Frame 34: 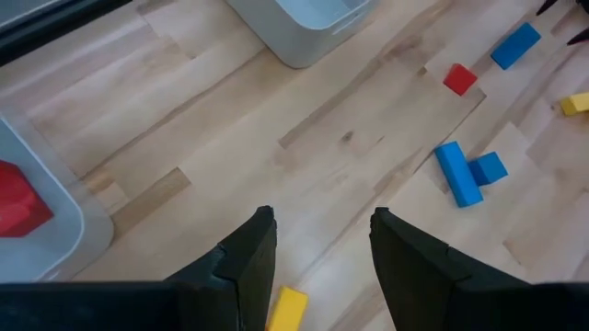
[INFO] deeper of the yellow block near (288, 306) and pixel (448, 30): pixel (448, 30)
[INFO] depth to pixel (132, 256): 27.2 cm
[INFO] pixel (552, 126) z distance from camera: 40.9 cm
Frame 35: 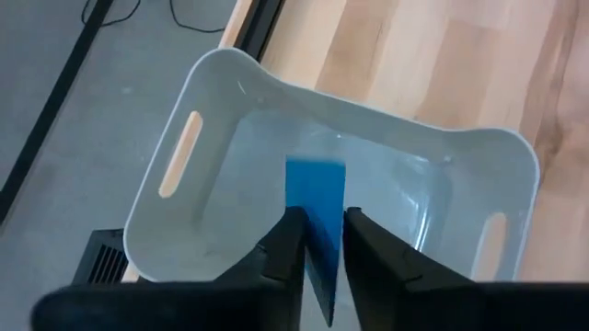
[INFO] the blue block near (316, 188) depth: 9.8 cm
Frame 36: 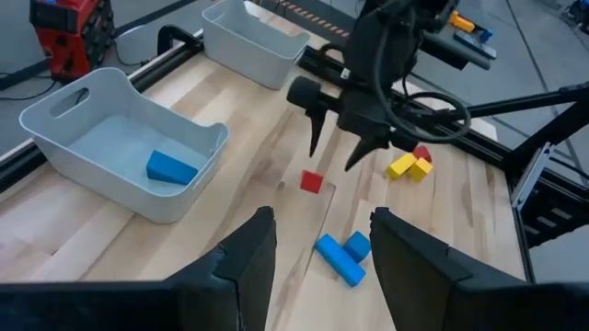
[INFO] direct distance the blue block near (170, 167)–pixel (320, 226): 22.7 cm
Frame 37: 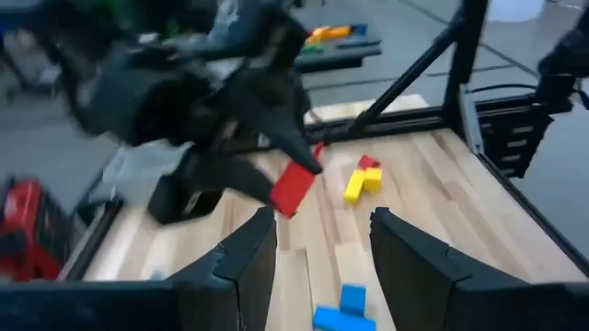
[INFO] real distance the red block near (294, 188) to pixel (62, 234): 186.0 cm
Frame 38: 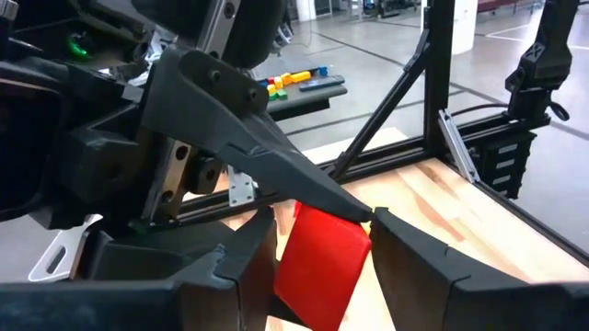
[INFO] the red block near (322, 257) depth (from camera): 8.6 cm
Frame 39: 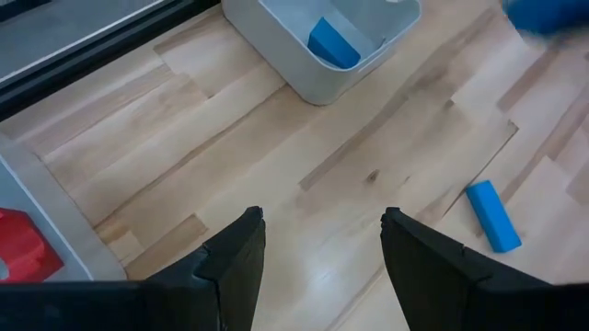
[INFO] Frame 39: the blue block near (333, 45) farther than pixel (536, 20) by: 15.9 cm
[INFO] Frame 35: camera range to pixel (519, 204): 15.1 cm
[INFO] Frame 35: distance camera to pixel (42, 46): 130.7 cm
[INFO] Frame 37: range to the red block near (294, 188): 19.9 cm
